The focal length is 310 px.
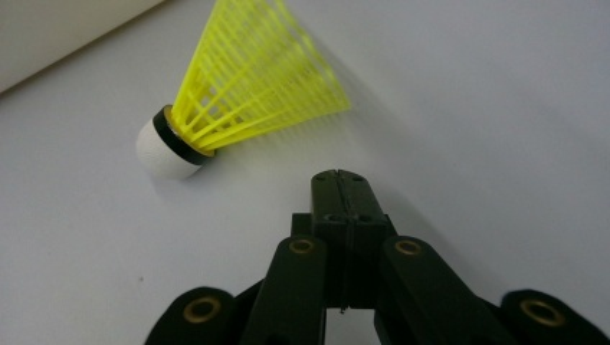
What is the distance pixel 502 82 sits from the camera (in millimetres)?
138

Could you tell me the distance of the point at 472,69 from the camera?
0.142 meters

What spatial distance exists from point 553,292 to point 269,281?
10.7 centimetres

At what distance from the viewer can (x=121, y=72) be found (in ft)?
0.537

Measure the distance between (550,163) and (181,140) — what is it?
15.0 cm

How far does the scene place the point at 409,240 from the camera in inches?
2.91

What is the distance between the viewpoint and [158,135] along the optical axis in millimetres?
130

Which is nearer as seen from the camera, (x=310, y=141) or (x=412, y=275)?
(x=412, y=275)

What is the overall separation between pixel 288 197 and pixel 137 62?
0.113 m

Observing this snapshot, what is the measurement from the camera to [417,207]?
0.404ft

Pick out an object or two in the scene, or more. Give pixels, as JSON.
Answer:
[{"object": "shuttlecock", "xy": [238, 92]}]

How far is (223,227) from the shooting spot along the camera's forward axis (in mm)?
129

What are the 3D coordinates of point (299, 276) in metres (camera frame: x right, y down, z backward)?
(-0.001, 0.021, -0.062)

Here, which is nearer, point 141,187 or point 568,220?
point 568,220

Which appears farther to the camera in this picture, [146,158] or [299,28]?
[299,28]

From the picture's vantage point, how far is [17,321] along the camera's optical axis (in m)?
0.125

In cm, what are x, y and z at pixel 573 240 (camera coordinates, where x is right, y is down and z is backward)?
(9.8, 2.5, -11.3)
